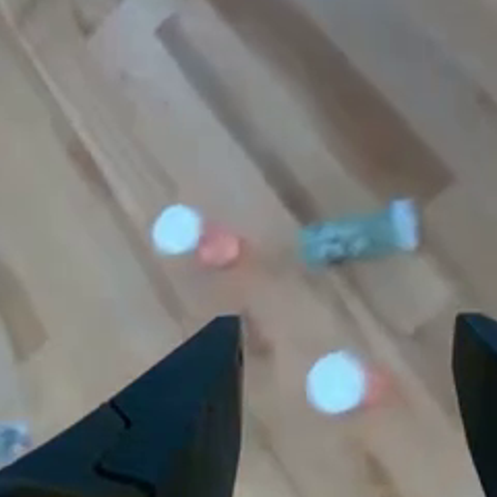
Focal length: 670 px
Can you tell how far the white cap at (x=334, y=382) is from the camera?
about 31.3 centimetres

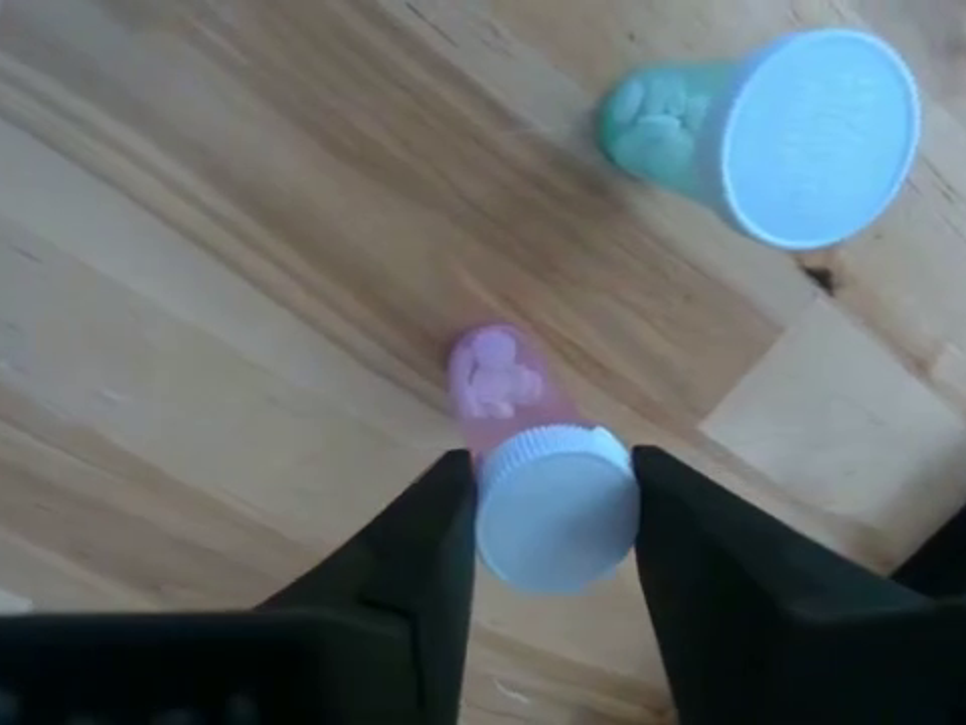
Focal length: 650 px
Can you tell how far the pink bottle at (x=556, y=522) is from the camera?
about 9.5 centimetres

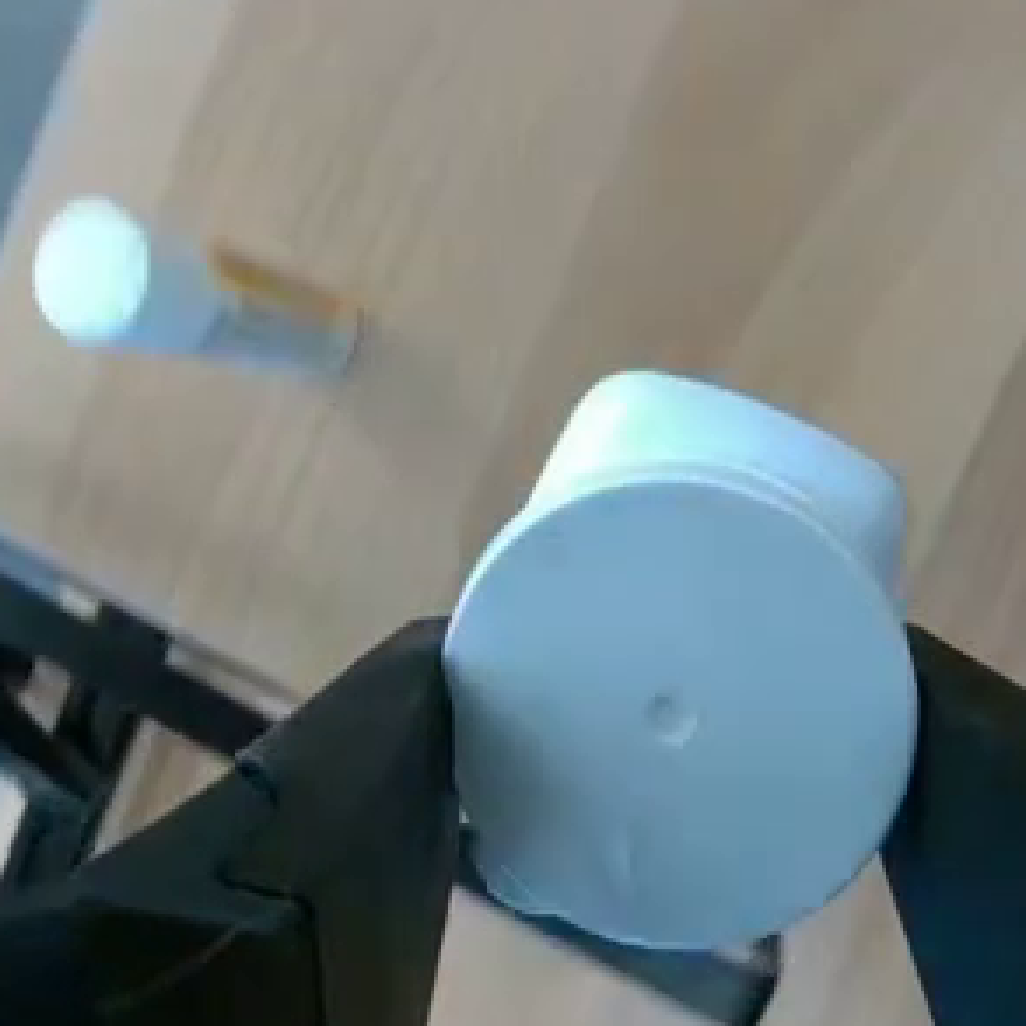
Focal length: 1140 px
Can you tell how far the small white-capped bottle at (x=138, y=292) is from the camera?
about 15.1 centimetres

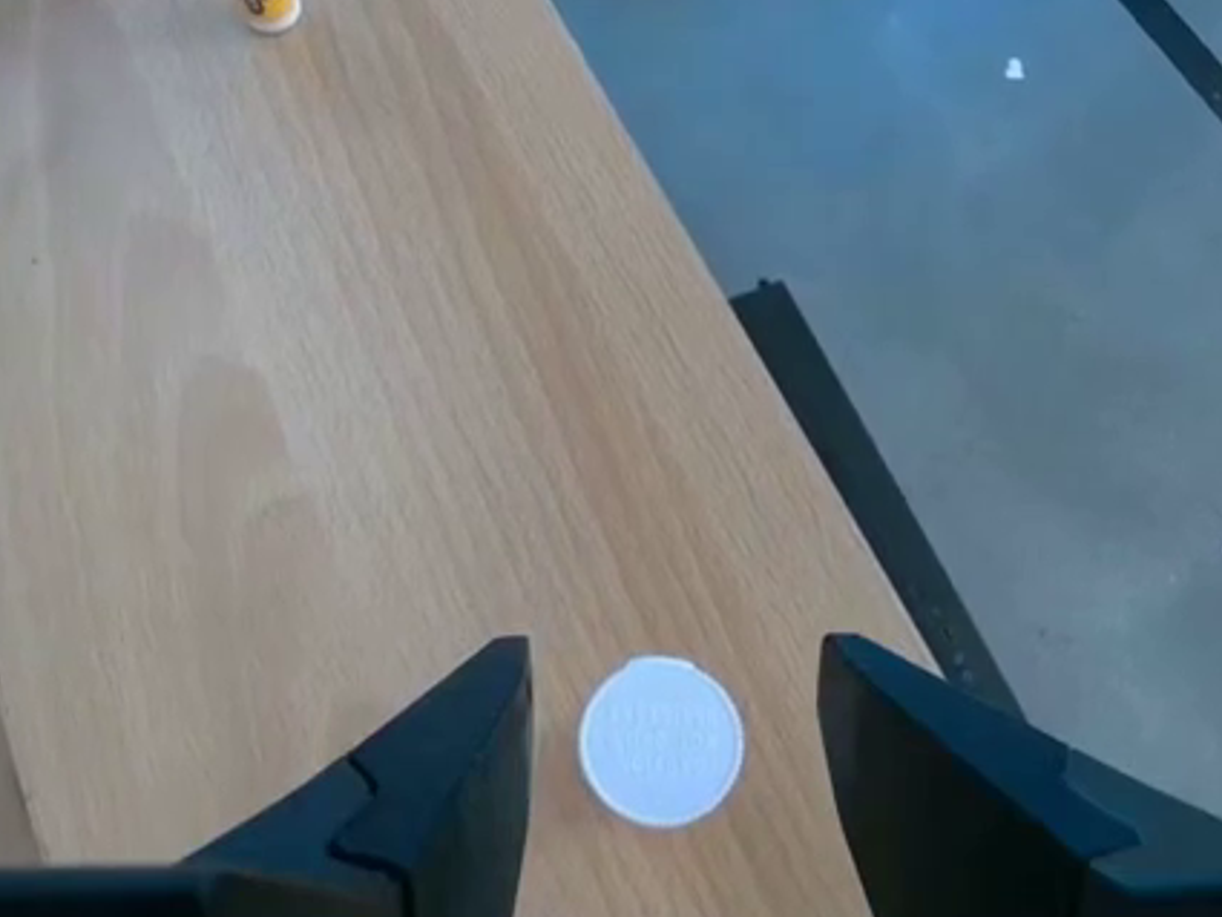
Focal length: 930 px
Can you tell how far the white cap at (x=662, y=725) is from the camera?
about 14.7 centimetres

